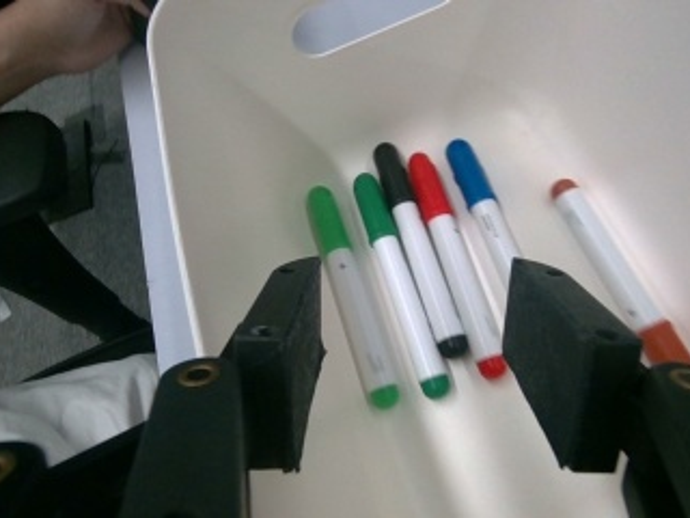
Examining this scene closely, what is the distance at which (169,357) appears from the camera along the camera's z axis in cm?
28.5

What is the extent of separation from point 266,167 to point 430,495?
0.178m

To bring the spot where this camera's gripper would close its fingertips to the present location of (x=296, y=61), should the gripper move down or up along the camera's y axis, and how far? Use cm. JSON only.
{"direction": "up", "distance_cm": 10.1}

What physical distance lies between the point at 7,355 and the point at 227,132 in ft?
4.000

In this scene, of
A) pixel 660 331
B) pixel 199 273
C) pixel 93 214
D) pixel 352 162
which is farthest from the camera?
pixel 93 214

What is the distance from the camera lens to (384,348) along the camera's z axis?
23.9 centimetres

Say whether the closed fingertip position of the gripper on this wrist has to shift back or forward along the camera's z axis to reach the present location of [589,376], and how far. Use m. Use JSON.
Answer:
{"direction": "back", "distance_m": 0.041}

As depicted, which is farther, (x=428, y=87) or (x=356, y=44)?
(x=428, y=87)

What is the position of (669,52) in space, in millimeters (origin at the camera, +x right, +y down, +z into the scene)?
(124, -79, 172)

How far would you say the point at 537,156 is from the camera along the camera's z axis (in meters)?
0.268

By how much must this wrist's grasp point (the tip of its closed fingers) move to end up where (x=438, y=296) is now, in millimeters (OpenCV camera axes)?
(34, 13, 128)

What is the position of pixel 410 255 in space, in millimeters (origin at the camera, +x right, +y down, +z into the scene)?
(36, -2, 252)

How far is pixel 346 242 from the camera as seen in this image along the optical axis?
10.43 inches

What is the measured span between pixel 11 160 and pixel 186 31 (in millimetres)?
228

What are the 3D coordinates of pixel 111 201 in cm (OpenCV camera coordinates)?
(-61.1, -15.0, 125.5)

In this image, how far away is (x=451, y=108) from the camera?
0.278 m

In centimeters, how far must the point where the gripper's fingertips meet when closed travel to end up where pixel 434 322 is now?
13.1

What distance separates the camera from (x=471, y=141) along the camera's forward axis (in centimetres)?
28.0

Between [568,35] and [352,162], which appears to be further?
[352,162]

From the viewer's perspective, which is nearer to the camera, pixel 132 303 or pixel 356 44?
pixel 356 44

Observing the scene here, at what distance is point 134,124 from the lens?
14.31 inches

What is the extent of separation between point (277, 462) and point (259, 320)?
24 millimetres

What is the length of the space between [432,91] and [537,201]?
87mm

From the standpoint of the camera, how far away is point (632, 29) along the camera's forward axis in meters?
0.184

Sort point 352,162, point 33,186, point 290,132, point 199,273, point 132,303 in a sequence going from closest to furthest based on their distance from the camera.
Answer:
point 199,273
point 290,132
point 352,162
point 33,186
point 132,303

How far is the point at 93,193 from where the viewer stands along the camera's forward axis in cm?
127.8

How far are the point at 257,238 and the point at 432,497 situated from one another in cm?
14.6
